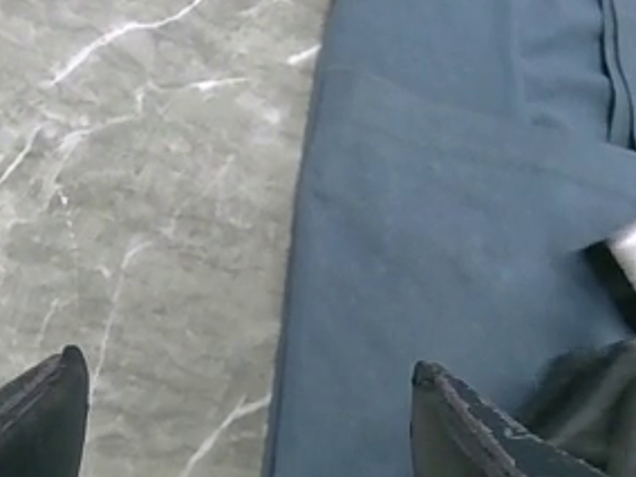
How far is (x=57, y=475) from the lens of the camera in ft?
0.427

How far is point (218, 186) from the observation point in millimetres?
353

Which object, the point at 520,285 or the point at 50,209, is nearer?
the point at 50,209

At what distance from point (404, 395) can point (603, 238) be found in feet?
0.432

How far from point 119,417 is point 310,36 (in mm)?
181

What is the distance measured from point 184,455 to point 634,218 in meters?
0.251

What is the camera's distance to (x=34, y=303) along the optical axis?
0.314 metres

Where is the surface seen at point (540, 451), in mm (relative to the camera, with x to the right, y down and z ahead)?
(26, 25, 103)

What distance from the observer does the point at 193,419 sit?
1.090 feet

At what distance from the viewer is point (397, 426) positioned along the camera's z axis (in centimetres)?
36.5

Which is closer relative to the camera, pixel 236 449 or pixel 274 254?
pixel 236 449

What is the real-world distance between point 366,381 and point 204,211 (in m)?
0.097

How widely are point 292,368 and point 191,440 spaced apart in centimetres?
5.0

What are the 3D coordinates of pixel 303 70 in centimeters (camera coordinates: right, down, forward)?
(-0.7, -7.2, 38.1)

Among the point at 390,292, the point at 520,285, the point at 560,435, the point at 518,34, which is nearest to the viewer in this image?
the point at 560,435

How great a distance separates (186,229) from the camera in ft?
1.129

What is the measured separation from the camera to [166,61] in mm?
353

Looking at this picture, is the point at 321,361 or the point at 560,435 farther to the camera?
the point at 321,361

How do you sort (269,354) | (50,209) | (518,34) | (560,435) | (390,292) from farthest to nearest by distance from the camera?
(518,34), (390,292), (269,354), (50,209), (560,435)

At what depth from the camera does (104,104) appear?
13.31 inches

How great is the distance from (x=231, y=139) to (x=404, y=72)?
9.3 cm

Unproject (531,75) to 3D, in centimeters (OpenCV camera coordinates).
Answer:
(10.4, -8.0, 43.8)

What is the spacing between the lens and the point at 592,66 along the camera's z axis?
0.456m
